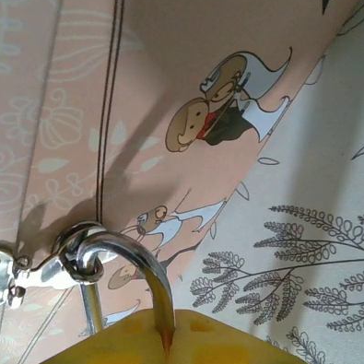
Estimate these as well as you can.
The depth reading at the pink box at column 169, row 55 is 0.067 m.
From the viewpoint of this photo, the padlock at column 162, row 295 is 0.079 m away.
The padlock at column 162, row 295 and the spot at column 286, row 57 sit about 0.062 m from each other.
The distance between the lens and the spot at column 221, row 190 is 0.114 m.
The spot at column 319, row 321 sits 0.100 m from the camera.
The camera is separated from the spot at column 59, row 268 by 0.085 m.
